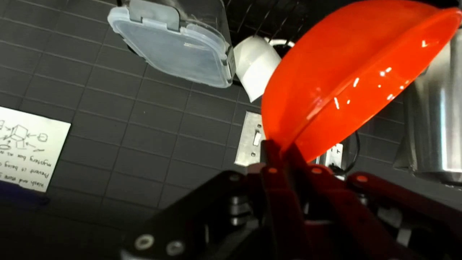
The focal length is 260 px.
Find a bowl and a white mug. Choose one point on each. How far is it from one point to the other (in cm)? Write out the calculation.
Bowl: pixel (336, 79), depth ≈ 14.6 cm
White mug: pixel (256, 65), depth ≈ 44.7 cm
Difference in the image plane ≈ 8.3 cm
Depth difference = 44.7 - 14.6 = 30.1 cm
Total distance = sqrt(difference in the image plane^2 + depth difference^2) = sqrt(8.3^2 + 30.1^2) = 31.2 cm
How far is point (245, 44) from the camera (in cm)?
45.1
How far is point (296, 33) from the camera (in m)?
0.427
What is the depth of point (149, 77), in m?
0.529
